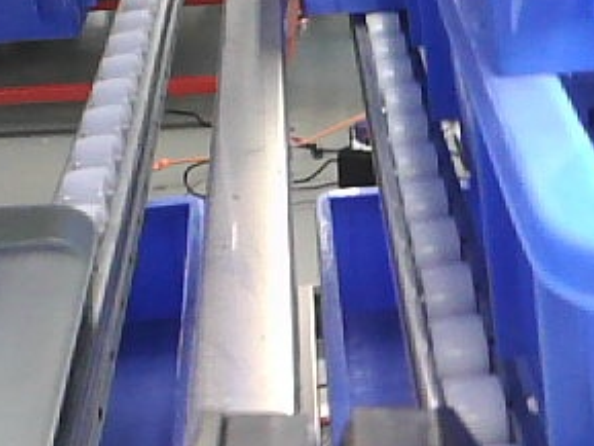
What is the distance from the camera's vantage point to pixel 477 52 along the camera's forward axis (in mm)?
249

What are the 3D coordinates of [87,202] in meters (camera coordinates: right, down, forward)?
(-0.108, -0.011, 0.530)

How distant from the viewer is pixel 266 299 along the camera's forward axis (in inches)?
15.67

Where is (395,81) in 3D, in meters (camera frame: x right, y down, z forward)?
(0.058, -0.084, 0.600)

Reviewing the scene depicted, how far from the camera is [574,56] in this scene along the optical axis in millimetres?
236

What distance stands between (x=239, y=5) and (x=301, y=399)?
357mm

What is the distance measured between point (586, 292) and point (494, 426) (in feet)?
0.63

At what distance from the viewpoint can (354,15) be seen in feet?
2.29

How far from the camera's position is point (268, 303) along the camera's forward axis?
0.40 meters

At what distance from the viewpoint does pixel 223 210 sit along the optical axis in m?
0.45

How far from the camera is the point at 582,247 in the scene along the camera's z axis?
0.603 feet

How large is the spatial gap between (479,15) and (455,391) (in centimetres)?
17.9

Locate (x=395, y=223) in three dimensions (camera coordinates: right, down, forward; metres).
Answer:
(0.050, 0.000, 0.515)

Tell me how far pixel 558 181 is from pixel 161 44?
21.88 inches

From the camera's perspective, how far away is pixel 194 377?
36.3cm

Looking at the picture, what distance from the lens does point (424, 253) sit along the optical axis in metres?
0.46
